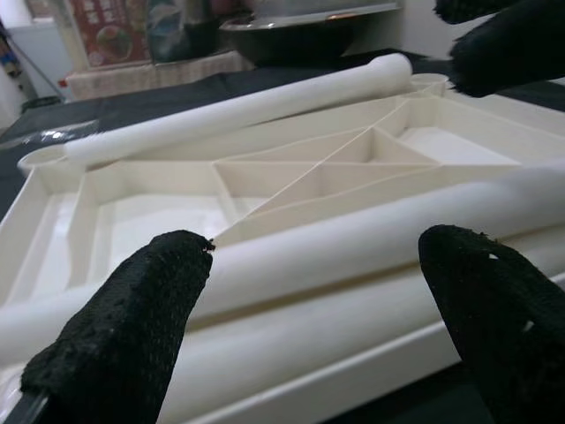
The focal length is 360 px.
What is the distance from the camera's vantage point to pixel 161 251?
0.082m

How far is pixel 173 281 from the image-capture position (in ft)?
0.265

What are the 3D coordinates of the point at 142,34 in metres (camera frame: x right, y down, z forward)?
(-0.361, -0.443, 0.901)

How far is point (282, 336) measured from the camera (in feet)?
0.451

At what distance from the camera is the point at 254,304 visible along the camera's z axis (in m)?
0.152

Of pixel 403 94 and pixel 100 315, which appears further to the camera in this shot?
pixel 403 94

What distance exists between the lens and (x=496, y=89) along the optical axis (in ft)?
0.441

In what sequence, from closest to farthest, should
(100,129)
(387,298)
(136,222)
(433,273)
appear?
1. (433,273)
2. (387,298)
3. (136,222)
4. (100,129)

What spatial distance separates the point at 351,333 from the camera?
0.140m

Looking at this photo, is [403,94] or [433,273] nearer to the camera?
[433,273]

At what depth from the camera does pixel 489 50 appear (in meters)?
0.123

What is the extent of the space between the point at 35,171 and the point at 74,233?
0.118 meters

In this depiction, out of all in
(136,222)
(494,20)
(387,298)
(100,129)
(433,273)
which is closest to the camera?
(433,273)

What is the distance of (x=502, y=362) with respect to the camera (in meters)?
0.067

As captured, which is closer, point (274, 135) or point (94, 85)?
point (274, 135)

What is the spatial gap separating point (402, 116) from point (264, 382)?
0.361 meters

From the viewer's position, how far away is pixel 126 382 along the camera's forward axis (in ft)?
0.198

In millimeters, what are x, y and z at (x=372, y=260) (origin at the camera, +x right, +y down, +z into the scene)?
(39, 22, 162)

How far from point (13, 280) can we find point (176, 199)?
130 millimetres

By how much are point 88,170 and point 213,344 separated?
0.837 feet

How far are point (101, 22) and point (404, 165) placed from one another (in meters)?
0.911

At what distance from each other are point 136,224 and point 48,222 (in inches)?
2.61

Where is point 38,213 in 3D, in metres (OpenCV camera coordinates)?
(-0.188, 0.002, 0.272)
